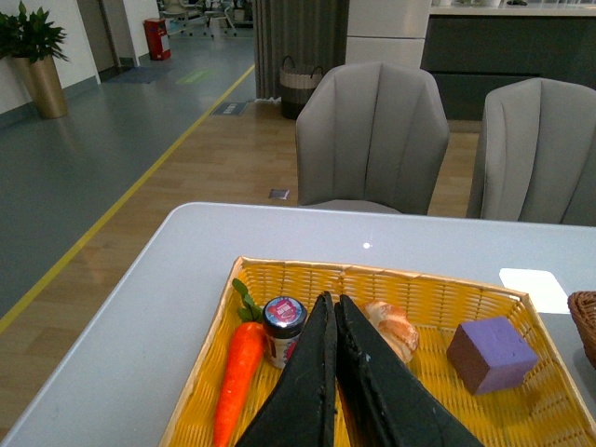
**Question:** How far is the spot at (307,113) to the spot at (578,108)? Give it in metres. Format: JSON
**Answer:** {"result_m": 0.664}

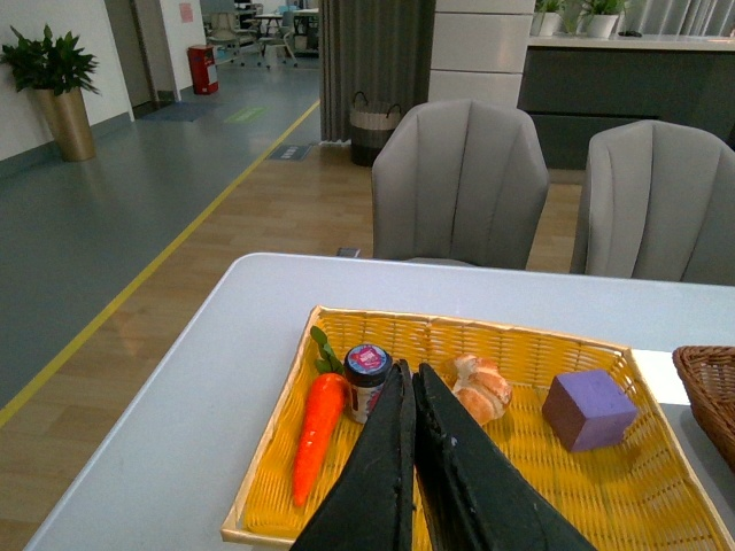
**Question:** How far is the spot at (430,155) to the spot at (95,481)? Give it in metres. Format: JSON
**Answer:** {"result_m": 0.896}

